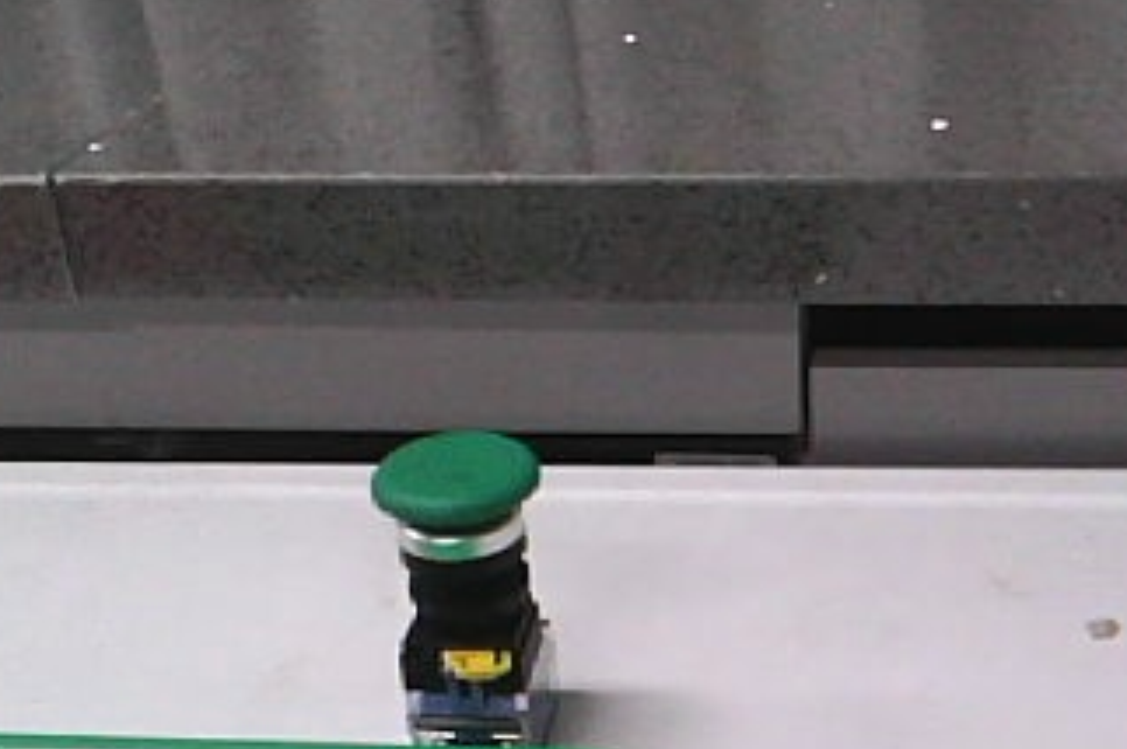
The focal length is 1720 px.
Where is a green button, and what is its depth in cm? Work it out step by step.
Pixel: (446, 484)
Edges: (372, 481), (537, 481)
Size in pixels = 537 − 372 = 165 px
Physical size ≈ 3.7 cm
Distance from the camera = focal length × physical size ÷ size in pixels = 1720 × 3.7 ÷ 165 = 38.6 cm
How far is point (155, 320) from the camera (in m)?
0.554
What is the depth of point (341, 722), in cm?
44.2
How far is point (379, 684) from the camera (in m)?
0.456
